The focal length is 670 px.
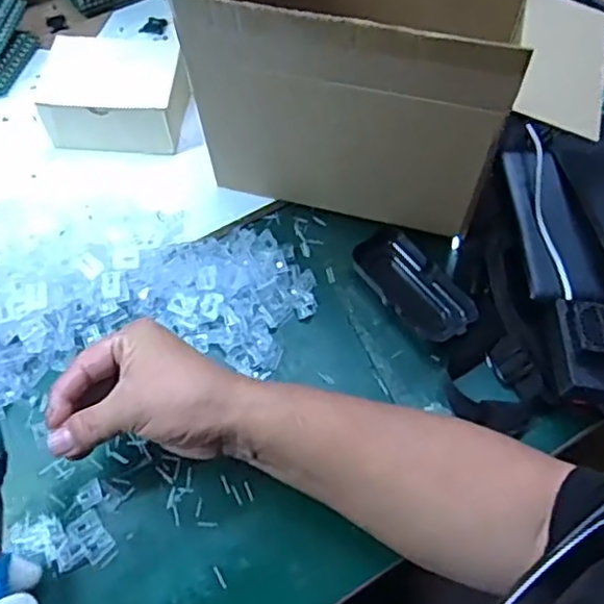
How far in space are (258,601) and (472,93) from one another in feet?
1.196

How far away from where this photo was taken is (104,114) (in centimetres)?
56.8

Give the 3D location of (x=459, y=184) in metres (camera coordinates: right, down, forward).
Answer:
(0.118, -0.089, 0.502)

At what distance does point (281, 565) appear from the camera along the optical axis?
18.91 inches

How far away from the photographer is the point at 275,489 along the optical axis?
501mm

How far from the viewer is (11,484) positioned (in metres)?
0.497

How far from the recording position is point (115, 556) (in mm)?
476

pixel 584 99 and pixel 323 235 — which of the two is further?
pixel 323 235

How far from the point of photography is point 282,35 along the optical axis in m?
0.403

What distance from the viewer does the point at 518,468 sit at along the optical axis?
1.427 ft

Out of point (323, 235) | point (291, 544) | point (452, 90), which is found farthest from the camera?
point (323, 235)

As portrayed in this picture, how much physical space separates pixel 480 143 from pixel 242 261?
216mm

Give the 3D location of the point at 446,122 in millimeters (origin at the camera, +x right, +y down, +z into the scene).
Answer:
(96, -121, 442)

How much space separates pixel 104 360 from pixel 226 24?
0.233 meters

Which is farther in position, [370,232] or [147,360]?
[370,232]

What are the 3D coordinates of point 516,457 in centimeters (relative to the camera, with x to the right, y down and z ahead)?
(13.4, 9.7, 43.8)

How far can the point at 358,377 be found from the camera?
54.4 centimetres

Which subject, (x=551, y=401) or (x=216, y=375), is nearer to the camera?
(x=216, y=375)

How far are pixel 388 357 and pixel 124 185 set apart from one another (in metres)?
0.282

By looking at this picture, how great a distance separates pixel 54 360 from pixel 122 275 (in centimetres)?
8.6

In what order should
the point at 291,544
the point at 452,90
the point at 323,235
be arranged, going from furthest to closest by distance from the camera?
1. the point at 323,235
2. the point at 291,544
3. the point at 452,90

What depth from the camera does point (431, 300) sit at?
22.21 inches

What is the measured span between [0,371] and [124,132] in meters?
0.229
